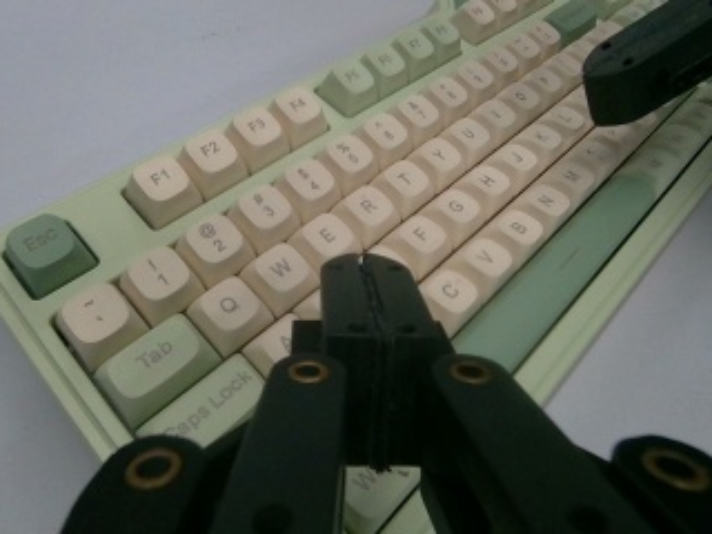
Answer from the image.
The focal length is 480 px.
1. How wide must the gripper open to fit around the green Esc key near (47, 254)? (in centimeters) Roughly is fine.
approximately 2 centimeters
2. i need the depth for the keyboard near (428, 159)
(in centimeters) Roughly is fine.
approximately 17 centimeters
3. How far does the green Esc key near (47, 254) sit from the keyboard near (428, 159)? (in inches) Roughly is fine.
approximately 5 inches
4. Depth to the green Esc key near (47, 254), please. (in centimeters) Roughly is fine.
approximately 13 centimeters
